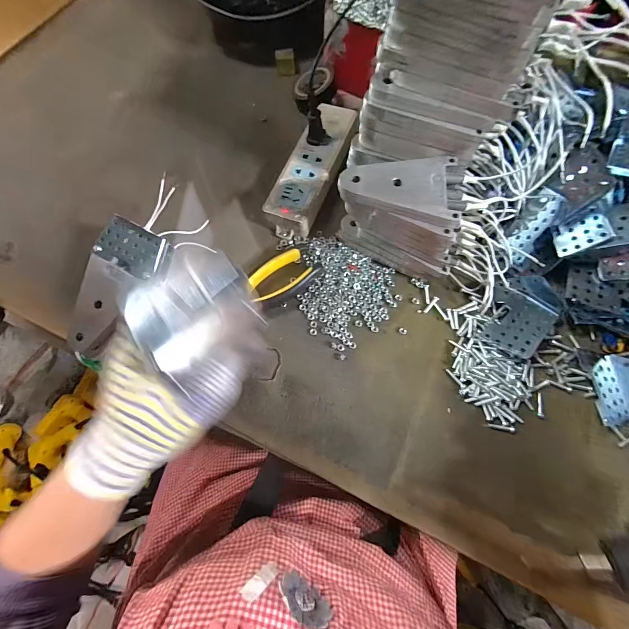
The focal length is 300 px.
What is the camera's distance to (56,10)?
50.8 centimetres

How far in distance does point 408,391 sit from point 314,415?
94 millimetres

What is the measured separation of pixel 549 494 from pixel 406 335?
18.5 cm

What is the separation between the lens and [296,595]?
0.643ft

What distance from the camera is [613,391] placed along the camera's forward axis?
0.942ft

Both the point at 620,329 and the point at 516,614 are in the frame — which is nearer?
the point at 620,329

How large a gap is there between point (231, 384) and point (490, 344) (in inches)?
9.91

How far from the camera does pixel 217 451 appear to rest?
44.6cm

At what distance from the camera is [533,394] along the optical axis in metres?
0.293

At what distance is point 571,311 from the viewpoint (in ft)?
1.020

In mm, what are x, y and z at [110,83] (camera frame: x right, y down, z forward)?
(-291, -328, 433)

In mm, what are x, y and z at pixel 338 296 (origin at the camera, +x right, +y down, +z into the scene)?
(26, -19, 331)

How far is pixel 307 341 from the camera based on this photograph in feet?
1.040

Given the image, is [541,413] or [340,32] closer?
[541,413]

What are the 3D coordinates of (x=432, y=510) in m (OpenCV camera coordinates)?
(0.102, 0.170, 0.263)

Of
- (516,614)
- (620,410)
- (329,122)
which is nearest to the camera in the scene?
(620,410)

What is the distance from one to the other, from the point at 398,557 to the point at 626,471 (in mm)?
229

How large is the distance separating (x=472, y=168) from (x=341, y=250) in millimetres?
153

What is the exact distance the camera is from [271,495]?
1.131ft

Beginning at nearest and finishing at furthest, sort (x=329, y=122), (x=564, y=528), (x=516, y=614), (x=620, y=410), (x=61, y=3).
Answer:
(x=564, y=528) < (x=620, y=410) < (x=329, y=122) < (x=61, y=3) < (x=516, y=614)

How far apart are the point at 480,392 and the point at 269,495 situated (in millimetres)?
252

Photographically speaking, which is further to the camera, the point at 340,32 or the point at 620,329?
the point at 340,32

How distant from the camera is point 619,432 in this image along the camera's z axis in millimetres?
281
